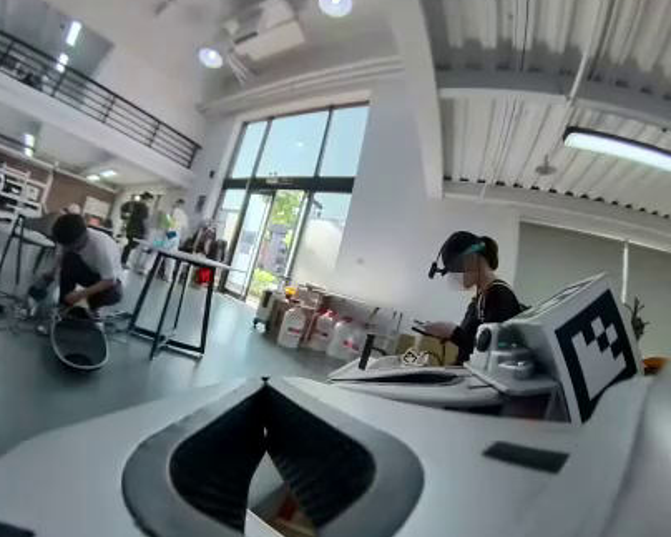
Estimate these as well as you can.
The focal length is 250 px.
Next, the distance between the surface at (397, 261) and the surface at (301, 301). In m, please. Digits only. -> 1.47
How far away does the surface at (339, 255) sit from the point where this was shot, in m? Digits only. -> 3.90
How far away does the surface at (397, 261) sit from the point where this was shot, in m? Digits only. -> 3.59
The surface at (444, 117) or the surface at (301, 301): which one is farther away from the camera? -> surface at (301, 301)
